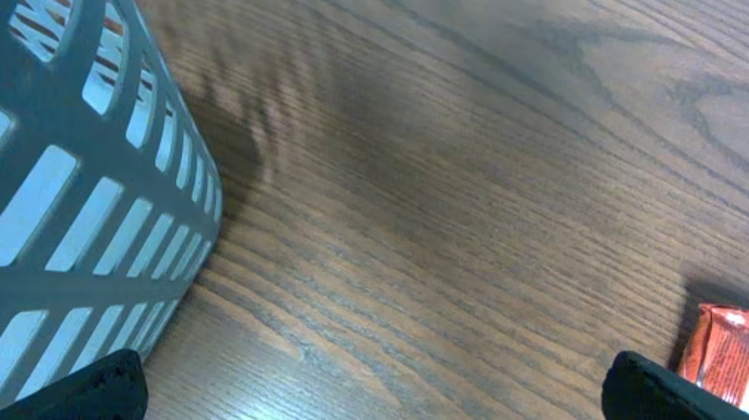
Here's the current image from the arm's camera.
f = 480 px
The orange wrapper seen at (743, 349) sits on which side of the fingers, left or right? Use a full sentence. The orange wrapper seen at (743, 349) is positioned to the gripper's right.
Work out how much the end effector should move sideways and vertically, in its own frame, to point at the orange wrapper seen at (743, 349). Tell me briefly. Shift 8 inches to the right and 4 inches down.
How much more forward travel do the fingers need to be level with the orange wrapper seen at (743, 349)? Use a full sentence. The remaining forward travel before the fingers are even with the orange wrapper seen at (743, 349) is 5 inches.
